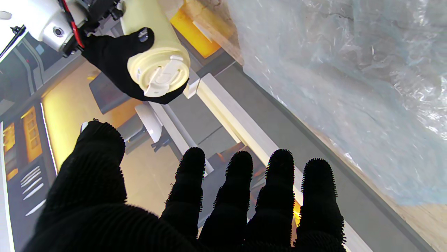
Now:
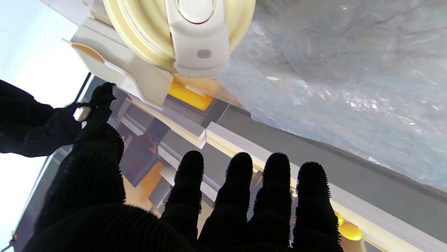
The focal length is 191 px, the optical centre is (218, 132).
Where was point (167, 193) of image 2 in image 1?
[138, 132]
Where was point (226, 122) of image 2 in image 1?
[224, 79]
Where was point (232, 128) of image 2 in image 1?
[229, 88]
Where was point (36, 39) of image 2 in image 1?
out of view
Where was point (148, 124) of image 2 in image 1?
hidden
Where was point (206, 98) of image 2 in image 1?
[212, 45]
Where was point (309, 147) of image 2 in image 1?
[299, 135]
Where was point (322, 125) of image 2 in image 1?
[329, 116]
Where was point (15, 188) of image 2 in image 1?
out of view
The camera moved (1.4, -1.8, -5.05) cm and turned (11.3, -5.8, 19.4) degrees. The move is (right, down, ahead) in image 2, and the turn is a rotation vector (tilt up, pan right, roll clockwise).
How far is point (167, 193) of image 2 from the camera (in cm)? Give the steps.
Same point in image 1: (138, 132)
Lens distortion: small
Without the rotation = (138, 132) rotated by (-11.3, 5.8, -19.4) degrees = (168, 192)
Disparity in x = 168 - 167 = 1 px, too small to triangulate
Estimated depth: about 61.8 cm
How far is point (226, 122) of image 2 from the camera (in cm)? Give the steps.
Same point in image 1: (224, 79)
Lens distortion: small
Without the rotation = (224, 79) rotated by (-11.3, 5.8, -19.4) degrees = (231, 115)
Disparity in y = 115 - 122 = -7 px, too small to triangulate
Estimated depth: about 61.8 cm
